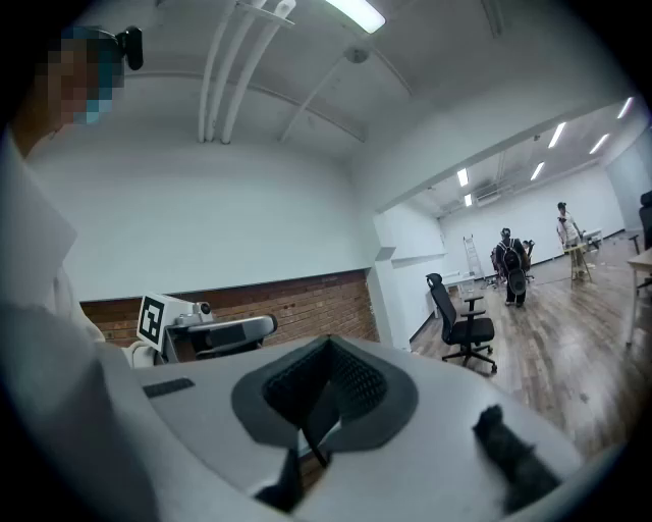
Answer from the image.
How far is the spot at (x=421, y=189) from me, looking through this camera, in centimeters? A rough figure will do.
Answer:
165 centimeters
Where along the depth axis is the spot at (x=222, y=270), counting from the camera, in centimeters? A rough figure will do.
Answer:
98 centimeters
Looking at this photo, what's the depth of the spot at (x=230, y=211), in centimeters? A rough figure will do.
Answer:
111 centimeters
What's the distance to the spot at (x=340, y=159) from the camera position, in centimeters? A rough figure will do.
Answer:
230 centimeters
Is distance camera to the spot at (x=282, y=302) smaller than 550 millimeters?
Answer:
no
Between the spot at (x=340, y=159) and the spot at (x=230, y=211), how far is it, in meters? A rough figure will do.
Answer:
2.00 meters
